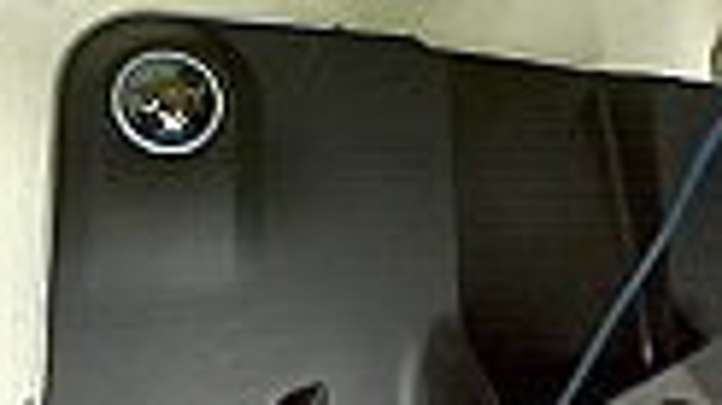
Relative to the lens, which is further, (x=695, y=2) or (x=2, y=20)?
(x=695, y=2)

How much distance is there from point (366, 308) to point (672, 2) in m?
0.792

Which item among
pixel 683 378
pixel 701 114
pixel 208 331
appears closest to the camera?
pixel 683 378

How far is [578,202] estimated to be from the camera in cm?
42.2

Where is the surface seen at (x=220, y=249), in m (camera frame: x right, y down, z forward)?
(-0.075, 0.025, 0.295)

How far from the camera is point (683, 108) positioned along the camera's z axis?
429 millimetres

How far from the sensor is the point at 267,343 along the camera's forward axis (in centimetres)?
29.9

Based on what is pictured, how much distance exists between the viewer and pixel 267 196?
303 mm

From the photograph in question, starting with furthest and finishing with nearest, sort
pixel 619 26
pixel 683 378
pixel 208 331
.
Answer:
pixel 619 26 > pixel 208 331 > pixel 683 378

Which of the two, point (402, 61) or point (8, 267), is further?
point (8, 267)

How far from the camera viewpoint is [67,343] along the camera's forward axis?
273 mm

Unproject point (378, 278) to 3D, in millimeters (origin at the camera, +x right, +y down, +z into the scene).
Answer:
(11, 45, 316)

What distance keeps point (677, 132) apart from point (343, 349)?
1.080 ft

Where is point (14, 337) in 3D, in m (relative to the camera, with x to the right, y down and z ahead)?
(-0.308, 0.120, 0.509)

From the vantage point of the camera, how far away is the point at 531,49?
28.08 inches

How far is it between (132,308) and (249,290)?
0.057 meters

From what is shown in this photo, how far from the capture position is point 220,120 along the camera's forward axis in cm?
28.9

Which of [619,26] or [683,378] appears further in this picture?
[619,26]

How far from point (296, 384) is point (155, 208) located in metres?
0.121

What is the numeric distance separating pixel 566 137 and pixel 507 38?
1.040 ft

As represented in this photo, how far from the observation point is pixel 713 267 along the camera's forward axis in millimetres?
421

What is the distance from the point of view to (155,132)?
0.277 meters

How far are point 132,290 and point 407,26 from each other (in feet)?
1.577
